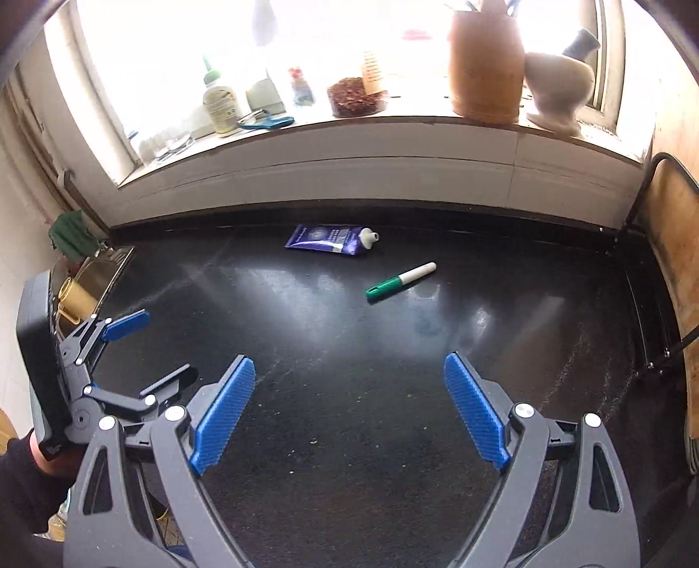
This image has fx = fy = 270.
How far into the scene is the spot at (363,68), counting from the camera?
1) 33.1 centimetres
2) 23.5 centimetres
2)

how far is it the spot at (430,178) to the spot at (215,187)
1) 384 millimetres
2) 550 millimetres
1)

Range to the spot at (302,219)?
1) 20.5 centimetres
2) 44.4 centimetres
2)

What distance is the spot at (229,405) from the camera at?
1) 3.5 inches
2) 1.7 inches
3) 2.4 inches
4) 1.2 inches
1)

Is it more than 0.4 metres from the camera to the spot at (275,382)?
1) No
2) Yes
1)

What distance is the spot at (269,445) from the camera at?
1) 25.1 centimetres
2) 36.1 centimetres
1)

